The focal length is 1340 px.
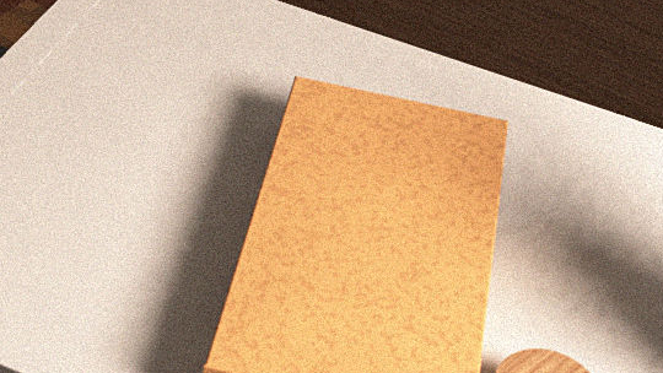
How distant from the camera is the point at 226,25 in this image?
0.601 metres

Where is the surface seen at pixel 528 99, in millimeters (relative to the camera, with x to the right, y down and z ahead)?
(87, -38, 590)

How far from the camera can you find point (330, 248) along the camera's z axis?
18.50 inches

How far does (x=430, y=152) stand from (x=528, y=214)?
0.053 m

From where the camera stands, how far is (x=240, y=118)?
556 mm

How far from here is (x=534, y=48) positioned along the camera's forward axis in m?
2.585

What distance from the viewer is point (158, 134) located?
0.542m

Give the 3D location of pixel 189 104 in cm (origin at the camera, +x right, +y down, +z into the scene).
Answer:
(-5.9, -3.4, 55.8)

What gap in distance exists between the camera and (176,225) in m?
0.506

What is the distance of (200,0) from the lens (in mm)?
612

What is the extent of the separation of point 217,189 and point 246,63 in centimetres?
8.2

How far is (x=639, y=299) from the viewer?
1.674ft

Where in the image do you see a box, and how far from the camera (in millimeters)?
(364, 277), 462 millimeters
